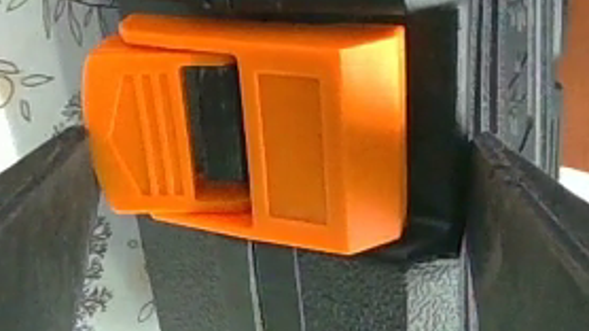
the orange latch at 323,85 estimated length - 5.4 cm
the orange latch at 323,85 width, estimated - 3.8 cm
